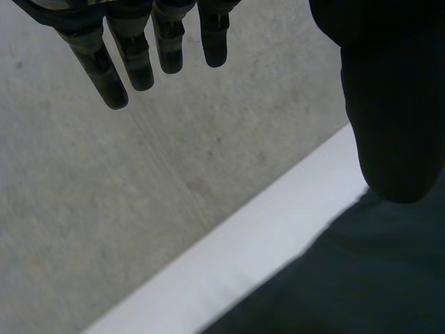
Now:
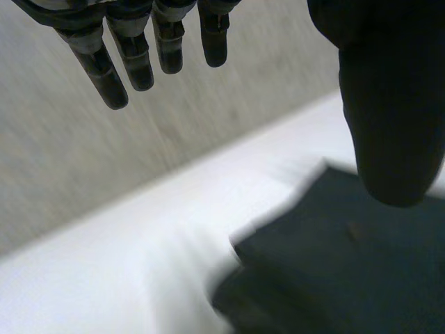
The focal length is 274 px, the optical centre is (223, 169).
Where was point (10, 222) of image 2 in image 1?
[38, 323]
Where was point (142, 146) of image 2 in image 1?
[172, 208]
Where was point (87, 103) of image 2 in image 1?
[110, 172]
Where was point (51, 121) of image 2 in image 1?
[75, 198]
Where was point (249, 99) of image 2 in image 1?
[273, 137]
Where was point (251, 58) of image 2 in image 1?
[266, 97]
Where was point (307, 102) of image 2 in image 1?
[333, 129]
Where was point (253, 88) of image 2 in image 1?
[275, 125]
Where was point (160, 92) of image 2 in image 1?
[182, 147]
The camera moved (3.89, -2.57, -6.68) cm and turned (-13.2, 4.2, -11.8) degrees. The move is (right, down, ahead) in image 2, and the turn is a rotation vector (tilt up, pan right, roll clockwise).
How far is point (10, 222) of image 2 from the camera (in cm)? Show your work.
Same point in image 1: (38, 323)
Lens distortion: small
With the camera's turn undone = (38, 323) rotated by (13.2, -4.2, 11.8) degrees = (3, 214)
Disparity in y = 214 - 222 = -8 px, too small to triangulate
Depth: about 58.0 cm
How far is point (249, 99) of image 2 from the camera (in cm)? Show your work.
Same point in image 1: (273, 137)
Lens distortion: small
With the camera's turn undone = (273, 137) rotated by (13.2, -4.2, 11.8) degrees = (267, 81)
Disparity in x = 267 - 249 = 18 px
Pixels from centre = 267 - 223 = 44 px
Depth = (focal length * move right - pixels from centre * move ahead) / disparity = (274 * 3.89 - 44 * (-6.68)) / 18 = (1065.86 - (-293.92)) / 18 = 1359.78 / 18 = 75.5 cm
